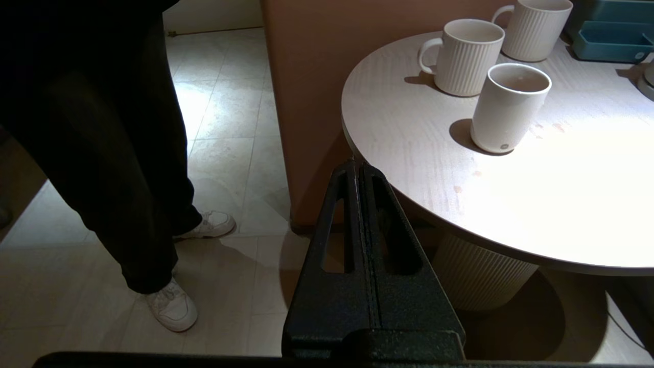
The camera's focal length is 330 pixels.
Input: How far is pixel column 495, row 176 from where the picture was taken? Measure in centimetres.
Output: 43.4 centimetres
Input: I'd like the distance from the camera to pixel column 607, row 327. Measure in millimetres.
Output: 988 millimetres
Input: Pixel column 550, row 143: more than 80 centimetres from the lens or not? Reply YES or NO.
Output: NO
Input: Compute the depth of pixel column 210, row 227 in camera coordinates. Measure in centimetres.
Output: 124.7 centimetres
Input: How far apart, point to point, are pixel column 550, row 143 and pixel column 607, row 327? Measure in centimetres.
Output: 88.3 centimetres
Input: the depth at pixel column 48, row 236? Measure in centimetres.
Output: 129.3 centimetres
